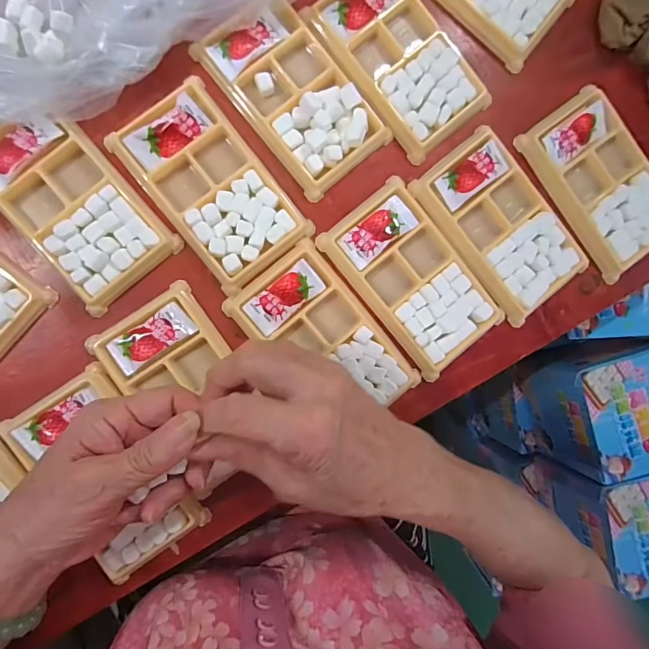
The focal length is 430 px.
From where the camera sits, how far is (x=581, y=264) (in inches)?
13.30

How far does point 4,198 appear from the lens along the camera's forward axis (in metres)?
0.289

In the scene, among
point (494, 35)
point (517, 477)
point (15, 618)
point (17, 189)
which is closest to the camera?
point (15, 618)

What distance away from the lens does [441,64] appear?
319 mm

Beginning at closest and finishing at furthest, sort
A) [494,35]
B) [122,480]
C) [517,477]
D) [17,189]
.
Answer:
[122,480]
[17,189]
[494,35]
[517,477]

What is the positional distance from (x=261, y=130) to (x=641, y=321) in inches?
19.23

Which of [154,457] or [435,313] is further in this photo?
[435,313]

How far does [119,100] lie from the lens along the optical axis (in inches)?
11.88

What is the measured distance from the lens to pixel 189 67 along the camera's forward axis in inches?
12.23

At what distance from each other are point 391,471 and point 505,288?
0.179m

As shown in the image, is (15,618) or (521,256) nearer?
(15,618)

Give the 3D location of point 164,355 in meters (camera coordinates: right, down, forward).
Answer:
(-0.112, 0.021, 0.301)

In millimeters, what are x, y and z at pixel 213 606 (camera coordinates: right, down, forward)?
(-77, 196, 299)

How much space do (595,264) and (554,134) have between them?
107mm

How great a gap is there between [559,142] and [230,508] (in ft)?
1.225

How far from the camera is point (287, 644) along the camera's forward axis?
0.901 ft

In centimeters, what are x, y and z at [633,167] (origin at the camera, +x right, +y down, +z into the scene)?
(24.5, -12.4, 34.0)

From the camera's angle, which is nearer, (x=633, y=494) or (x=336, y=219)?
(x=336, y=219)

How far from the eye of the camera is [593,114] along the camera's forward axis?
0.332 metres

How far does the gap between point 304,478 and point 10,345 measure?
0.232 meters

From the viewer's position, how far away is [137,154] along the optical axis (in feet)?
0.983

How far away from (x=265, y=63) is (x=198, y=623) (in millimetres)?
389

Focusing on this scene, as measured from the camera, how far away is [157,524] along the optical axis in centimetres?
29.8
